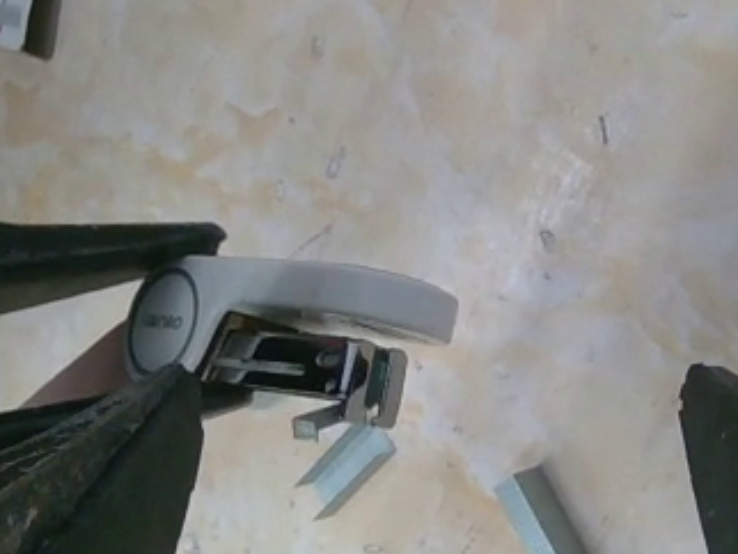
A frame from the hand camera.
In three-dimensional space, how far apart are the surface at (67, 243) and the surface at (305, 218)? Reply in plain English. Straight line: 0.136 metres.
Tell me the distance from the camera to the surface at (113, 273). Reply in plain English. The depth is 0.167 metres.
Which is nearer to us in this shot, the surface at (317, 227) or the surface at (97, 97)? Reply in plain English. Pretty sure it's the surface at (317, 227).
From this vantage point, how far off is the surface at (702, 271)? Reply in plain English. Depth: 0.202 metres.
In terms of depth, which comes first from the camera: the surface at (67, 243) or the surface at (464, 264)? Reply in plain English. It's the surface at (67, 243).
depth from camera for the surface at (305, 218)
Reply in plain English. I'd estimate 0.288 metres.
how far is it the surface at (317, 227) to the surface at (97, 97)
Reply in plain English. About 0.133 metres apart.
